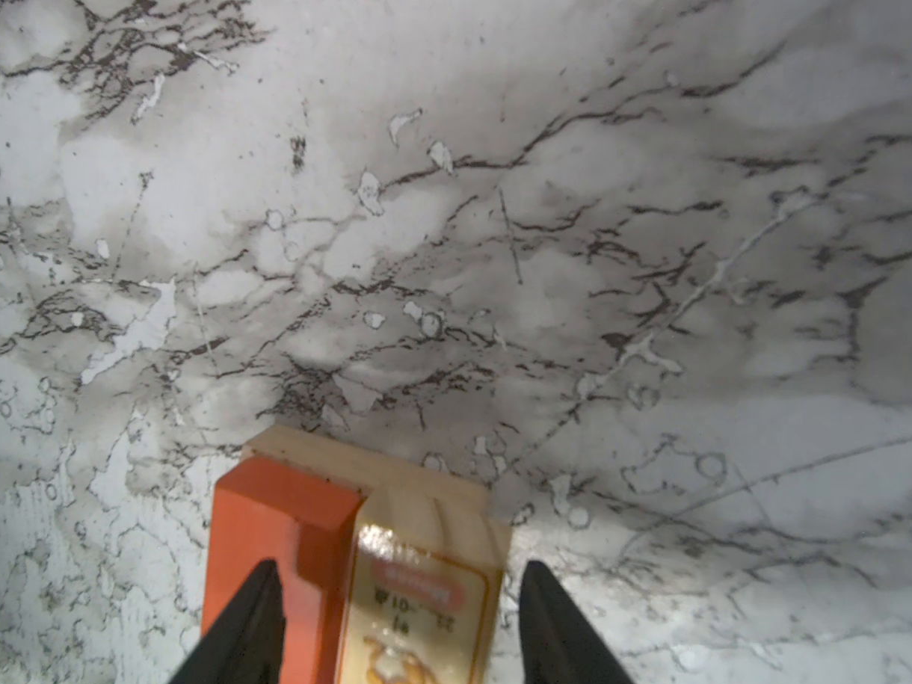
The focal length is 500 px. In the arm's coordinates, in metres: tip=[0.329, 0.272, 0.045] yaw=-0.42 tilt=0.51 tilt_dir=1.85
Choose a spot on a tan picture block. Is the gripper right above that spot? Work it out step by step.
Tan picture block: at (421, 650)
Where the gripper would land: (399, 589)
Offset right in the image ~ 0.004 m
Offset up in the image ~ -0.011 m
Image right, in the arm's axes = (cos(yaw), sin(yaw)) = (cos(-0.42), sin(-0.42)) = (0.913, -0.408)
Image up, in the arm's axes = (-sin(yaw), cos(yaw)) = (0.408, 0.913)
Move = offset right * image right + offset up * image up = 0.004 * (0.913, -0.408) + (-0.011) * (0.408, 0.913) = (-0.001, -0.012) m
Target = tip + move = (0.329, 0.272) + (-0.001, -0.012) = (0.328, 0.260) m
Distance to move = sqrt((-0.001)**2 + (-0.012)**2) = 0.012 m
Lined up (within 0.02 m)? 0.012 < 0.02, so yes
